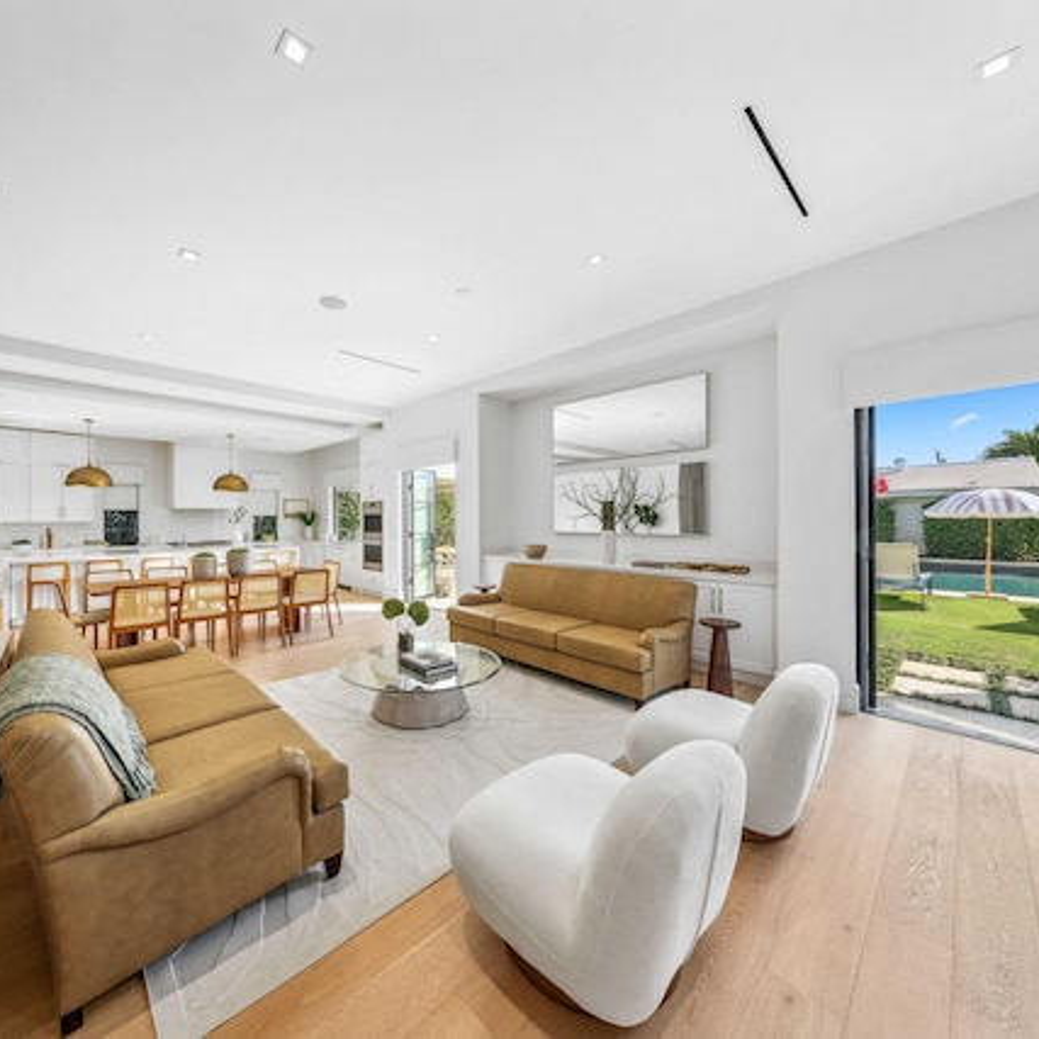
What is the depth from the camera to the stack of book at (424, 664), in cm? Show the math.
Edges: (399, 665), (457, 665)
Real size across the view ≈ 35.9 cm
Size in pixels = 457 - 399 = 58 px
Focal length ≈ 510 px
Depth = focal length × real size / size in pixels = 510 × 35.9 / 58 = 315.7 cm
